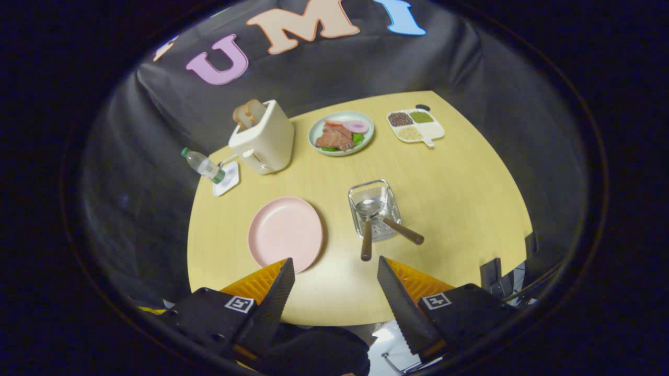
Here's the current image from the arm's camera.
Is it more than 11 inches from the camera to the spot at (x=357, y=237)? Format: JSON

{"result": true}

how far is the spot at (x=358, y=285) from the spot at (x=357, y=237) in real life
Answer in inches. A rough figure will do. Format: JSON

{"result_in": 5}

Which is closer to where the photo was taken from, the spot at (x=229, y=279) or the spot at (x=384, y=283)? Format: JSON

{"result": "spot at (x=384, y=283)"}

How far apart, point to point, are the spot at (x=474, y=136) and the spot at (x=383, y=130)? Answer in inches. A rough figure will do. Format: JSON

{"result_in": 13}

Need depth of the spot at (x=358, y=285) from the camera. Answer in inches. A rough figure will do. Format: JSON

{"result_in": 12}

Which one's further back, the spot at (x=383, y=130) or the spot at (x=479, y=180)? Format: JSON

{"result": "spot at (x=383, y=130)"}

